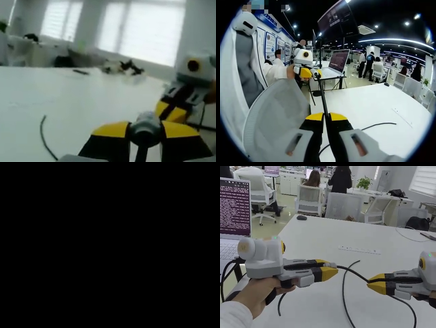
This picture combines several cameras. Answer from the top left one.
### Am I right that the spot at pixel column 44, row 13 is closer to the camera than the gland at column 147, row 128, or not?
Nope

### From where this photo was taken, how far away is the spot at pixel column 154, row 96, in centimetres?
Approx. 117.4 cm

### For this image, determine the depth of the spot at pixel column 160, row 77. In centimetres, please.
Approx. 246.6 cm

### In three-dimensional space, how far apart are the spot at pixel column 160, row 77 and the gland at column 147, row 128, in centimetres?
Approx. 251.7 cm

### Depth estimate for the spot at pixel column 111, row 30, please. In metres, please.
Approx. 2.861 m

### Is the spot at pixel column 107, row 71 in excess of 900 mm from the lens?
Yep

